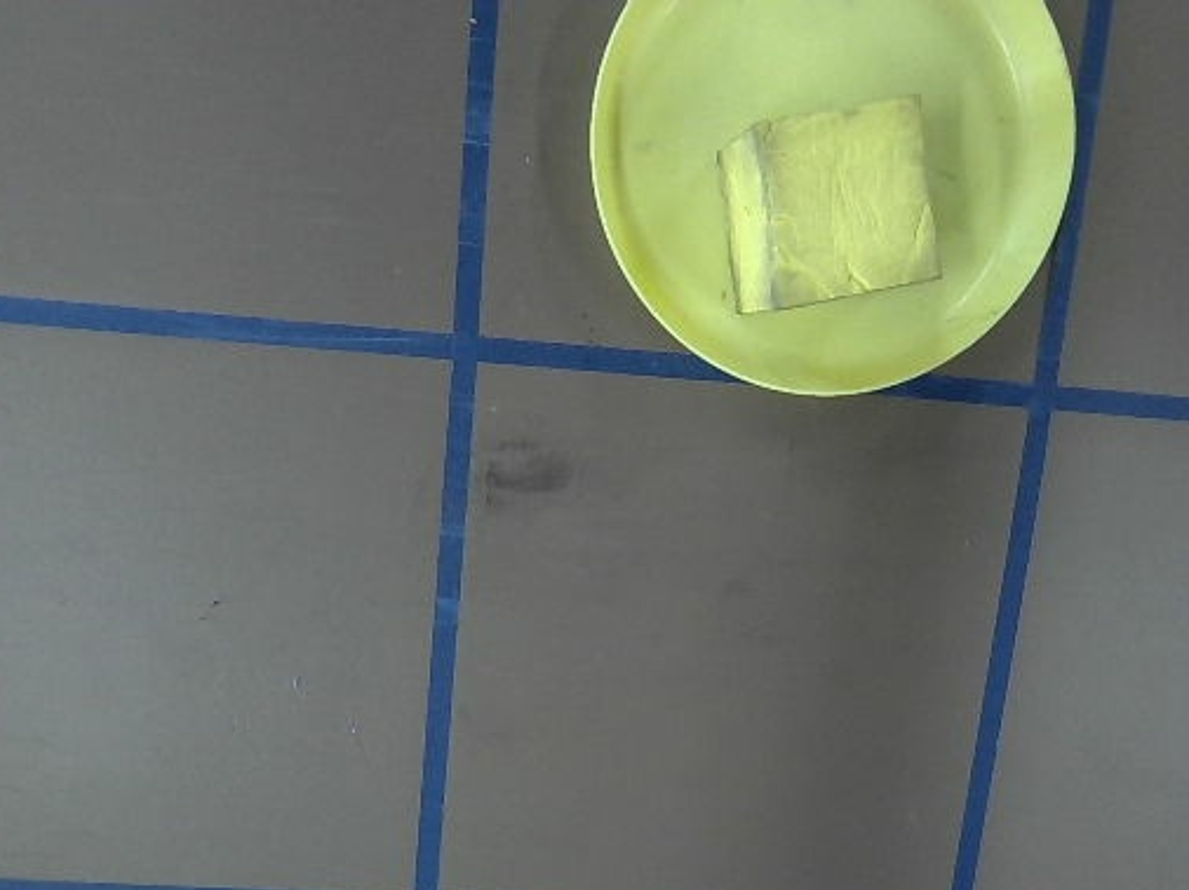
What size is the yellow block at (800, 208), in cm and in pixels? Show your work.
True size ≈ 7.2 cm
Edge pixels: (727, 217), (928, 193)
Size in the image = √((928 - 727)² + (217 - 193)²) = 202 px
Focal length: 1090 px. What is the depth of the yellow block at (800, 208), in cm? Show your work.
Depth = focal length · true size / size in the image = 1090 · 7.2 / 202 = 38.9 cm
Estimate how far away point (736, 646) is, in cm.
45.6
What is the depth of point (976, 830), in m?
0.480
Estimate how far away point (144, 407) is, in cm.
41.9
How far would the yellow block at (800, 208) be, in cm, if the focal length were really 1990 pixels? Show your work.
Depth = focal length · true size / size in the image = 1990 · 7.2 / 202 = 70.9 cm
